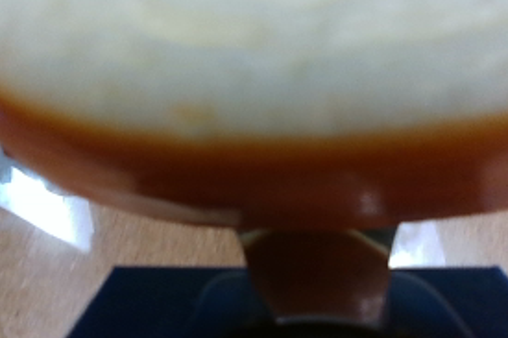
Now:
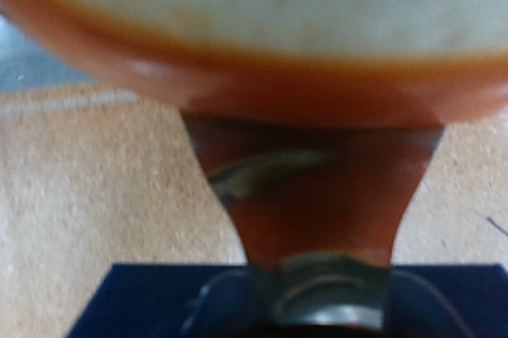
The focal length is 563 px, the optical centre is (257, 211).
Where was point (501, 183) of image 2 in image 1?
out of view
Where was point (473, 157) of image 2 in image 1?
out of view
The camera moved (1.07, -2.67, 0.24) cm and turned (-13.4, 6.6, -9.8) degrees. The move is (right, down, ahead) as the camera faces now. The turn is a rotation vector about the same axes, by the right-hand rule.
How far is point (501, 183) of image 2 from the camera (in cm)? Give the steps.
Same point in image 1: out of view, so can't triangulate
Estimated depth: about 24.2 cm
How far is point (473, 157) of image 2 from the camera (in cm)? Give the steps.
Same point in image 1: out of view, so can't triangulate
Estimated depth: about 24.0 cm
